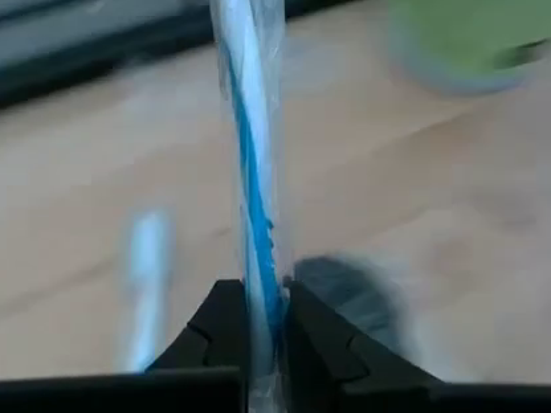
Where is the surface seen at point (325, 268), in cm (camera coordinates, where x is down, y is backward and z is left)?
(3.3, -23.1, -2.5)

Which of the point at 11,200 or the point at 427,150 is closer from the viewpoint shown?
the point at 11,200

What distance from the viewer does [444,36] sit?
0.874 ft

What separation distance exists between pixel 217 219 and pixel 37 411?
0.21 metres

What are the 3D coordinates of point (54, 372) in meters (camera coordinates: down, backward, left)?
(0.080, -0.191, 0.105)

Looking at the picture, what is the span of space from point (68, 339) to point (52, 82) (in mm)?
157

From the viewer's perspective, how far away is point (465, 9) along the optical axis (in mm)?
249

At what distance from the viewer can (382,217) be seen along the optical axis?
255 mm

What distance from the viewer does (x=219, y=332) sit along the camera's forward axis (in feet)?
0.24

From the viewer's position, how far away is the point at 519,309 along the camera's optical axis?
0.24 meters

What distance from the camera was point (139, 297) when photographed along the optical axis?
0.21 meters

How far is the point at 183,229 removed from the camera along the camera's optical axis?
23.3 cm

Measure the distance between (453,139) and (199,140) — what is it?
16.1 cm

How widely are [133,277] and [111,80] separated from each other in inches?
5.28

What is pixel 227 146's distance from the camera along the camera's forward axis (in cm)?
26.1

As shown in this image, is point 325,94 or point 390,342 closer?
point 390,342
